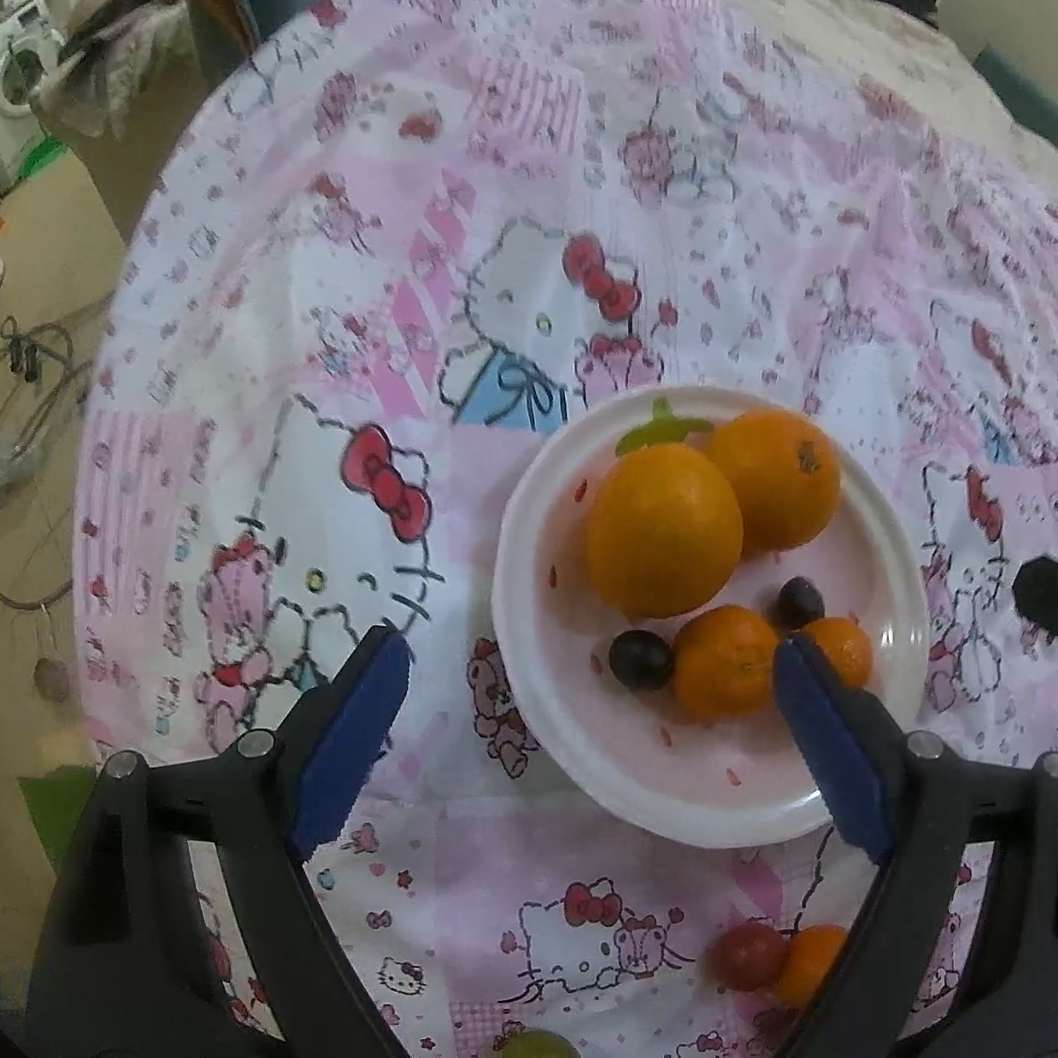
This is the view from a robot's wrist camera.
Input: If a tool must reach the dark fruit @ 639,658 from the side not facing the dark grape @ 801,601, is that left or right, from the camera's view?
Output: left
Input: Consider two statements: the dark grape @ 801,601 is to the right of the dark fruit @ 639,658, and the dark grape @ 801,601 is to the left of the dark fruit @ 639,658. Which statement holds, the second claim or the first claim?
Output: the first claim
